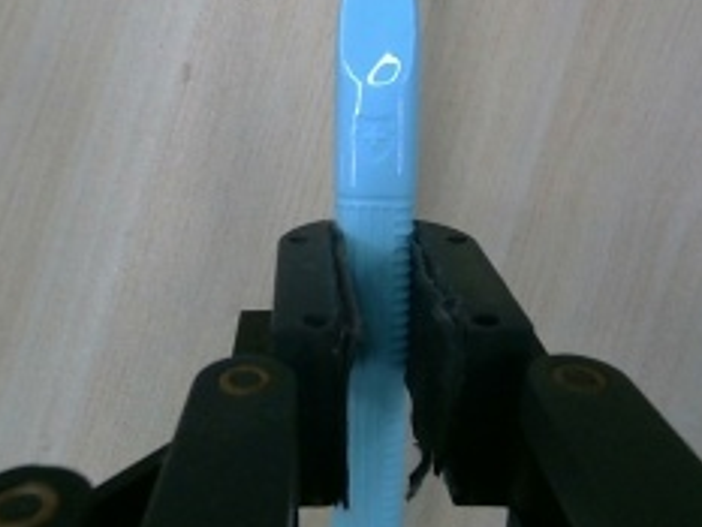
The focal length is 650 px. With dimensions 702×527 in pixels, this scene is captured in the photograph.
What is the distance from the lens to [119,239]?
14.6 cm

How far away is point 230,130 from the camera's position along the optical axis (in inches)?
5.69

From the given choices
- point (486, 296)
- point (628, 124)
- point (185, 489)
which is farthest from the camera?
point (628, 124)

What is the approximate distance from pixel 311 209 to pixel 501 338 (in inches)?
3.10

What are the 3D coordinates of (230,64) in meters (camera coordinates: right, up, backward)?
(-0.027, 0.045, -0.144)

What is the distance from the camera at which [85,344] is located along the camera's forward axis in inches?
5.81

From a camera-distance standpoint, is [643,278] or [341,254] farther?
[643,278]

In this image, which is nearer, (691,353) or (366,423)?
(366,423)

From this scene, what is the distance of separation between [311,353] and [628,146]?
0.102 metres

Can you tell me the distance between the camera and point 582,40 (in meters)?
0.143

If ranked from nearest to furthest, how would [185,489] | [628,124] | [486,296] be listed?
[185,489]
[486,296]
[628,124]

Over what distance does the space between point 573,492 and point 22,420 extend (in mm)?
132

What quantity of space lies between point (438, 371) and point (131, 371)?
9.1 centimetres

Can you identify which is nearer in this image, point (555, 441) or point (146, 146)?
point (555, 441)

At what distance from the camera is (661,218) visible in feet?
0.474

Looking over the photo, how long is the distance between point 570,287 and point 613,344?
1.5 cm

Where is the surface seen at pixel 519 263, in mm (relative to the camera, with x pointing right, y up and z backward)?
(37, 0, -146)

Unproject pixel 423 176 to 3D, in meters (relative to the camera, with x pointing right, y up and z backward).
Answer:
(0.016, 0.019, -0.145)

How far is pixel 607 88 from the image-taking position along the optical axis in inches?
5.63

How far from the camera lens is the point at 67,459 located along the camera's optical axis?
149 millimetres

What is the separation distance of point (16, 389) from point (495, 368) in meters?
0.121

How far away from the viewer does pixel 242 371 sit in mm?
71

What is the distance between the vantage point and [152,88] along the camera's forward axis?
0.144m
